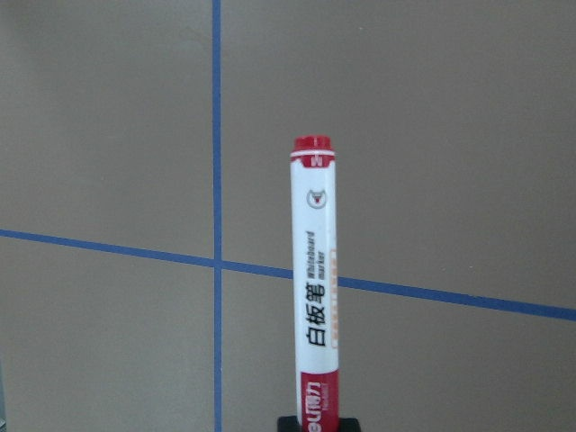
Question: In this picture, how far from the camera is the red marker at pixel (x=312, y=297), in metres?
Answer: 0.135 metres

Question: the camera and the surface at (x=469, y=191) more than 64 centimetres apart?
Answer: No

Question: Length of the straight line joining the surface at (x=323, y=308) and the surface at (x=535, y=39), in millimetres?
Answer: 320 millimetres

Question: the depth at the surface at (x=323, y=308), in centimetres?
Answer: 13.5 centimetres

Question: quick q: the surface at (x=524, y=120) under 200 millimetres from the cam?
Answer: No

